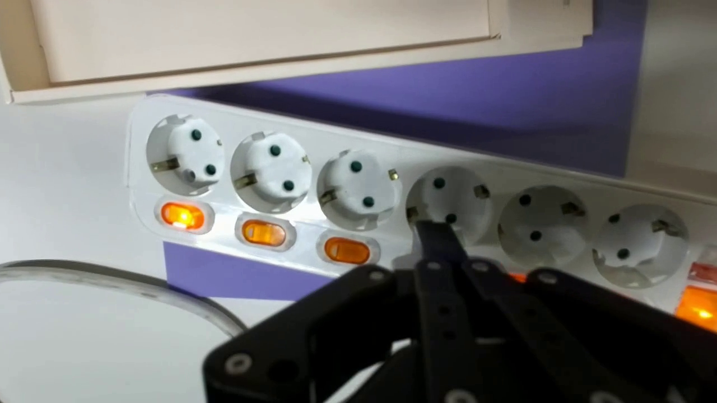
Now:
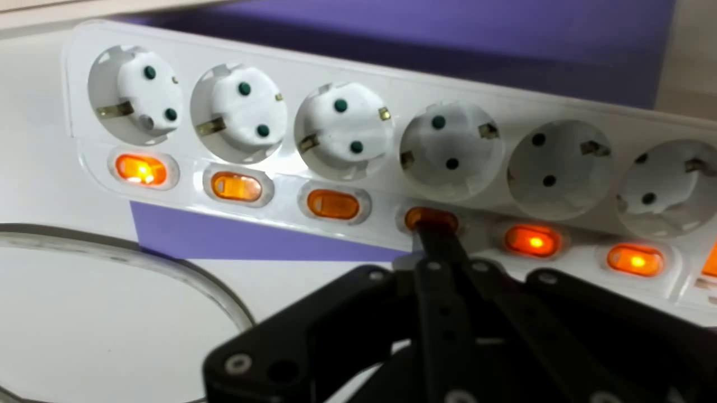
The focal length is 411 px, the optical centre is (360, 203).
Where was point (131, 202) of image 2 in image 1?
[168, 244]
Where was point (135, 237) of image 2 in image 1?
[165, 276]
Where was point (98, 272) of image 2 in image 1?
[128, 307]
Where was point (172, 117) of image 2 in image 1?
[212, 172]
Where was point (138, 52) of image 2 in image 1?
[189, 118]
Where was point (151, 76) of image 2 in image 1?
[197, 137]
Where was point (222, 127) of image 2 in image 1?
[253, 182]
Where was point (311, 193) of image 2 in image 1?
[328, 240]
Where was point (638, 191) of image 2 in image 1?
[613, 247]
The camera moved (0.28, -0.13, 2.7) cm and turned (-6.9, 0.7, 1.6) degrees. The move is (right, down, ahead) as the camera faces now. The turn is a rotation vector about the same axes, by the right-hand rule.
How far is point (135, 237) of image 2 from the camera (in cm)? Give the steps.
Same point in image 1: (165, 276)
Lens distortion: small
With the camera's turn undone = (165, 276) rotated by (6.9, -0.7, -1.6) degrees = (163, 231)
Parallax in x = 163 - 135 = 28 px
Pixels from centre = 163 - 360 = -197 px
Depth = (focal length * move right - pixels from centre * move ahead) / parallax = (411 * 0.28 - (-197) * 2.7) / 28 = (115.08 - (-531.9)) / 28 = 646.98 / 28 = 23.1 cm
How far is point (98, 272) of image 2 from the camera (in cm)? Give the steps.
Same point in image 1: (128, 307)
Lens distortion: small
With the camera's turn undone = (128, 307) rotated by (6.9, -0.7, -1.6) degrees = (129, 263)
Parallax in x = 129 - 98 = 31 px
Pixels from centre = 129 - 360 = -231 px
Depth = (focal length * move right - pixels from centre * move ahead) / parallax = (411 * 0.28 - (-231) * 2.7) / 31 = (115.08 - (-623.7)) / 31 = 738.78 / 31 = 23.8 cm
